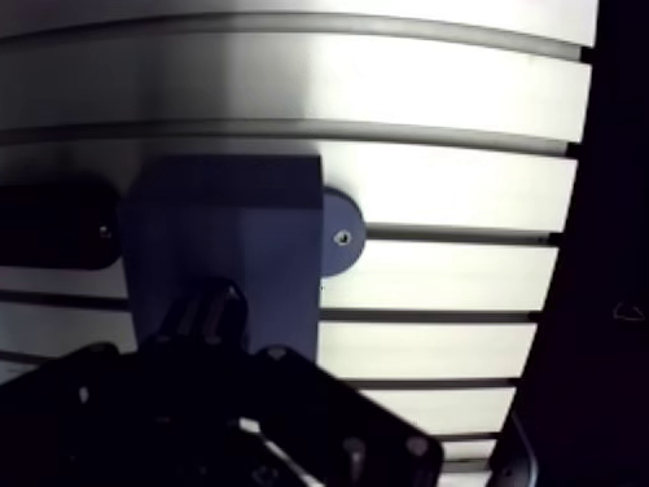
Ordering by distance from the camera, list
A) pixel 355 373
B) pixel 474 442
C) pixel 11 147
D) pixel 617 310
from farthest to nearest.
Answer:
pixel 617 310, pixel 474 442, pixel 355 373, pixel 11 147

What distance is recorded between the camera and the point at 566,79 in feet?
0.699

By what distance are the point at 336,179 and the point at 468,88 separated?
77 mm

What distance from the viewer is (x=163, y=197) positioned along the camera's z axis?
0.172 metres

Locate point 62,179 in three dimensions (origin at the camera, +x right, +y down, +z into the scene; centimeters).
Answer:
(-13.5, -3.4, 23.1)

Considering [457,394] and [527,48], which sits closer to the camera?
[527,48]

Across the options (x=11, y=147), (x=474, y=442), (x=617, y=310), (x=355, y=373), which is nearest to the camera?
(x=11, y=147)

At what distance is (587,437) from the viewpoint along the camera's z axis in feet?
5.618

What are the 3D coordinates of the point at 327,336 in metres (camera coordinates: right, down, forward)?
(0.002, 0.051, 0.274)

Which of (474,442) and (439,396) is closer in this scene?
(439,396)

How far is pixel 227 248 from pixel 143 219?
3.2 centimetres

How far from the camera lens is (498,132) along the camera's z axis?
23.4cm

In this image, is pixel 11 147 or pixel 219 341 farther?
pixel 11 147

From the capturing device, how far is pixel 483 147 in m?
0.233

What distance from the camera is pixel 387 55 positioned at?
0.688 feet

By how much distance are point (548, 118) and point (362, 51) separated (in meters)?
0.097

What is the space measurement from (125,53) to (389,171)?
137mm

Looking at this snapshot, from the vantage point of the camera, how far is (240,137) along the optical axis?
227mm

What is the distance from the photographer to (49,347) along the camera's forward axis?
279mm

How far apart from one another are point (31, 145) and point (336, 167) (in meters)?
0.159

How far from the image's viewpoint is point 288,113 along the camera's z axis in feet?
0.723

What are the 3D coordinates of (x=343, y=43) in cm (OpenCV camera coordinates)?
(0.9, -8.8, 20.7)

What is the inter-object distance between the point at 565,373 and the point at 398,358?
5.108 feet
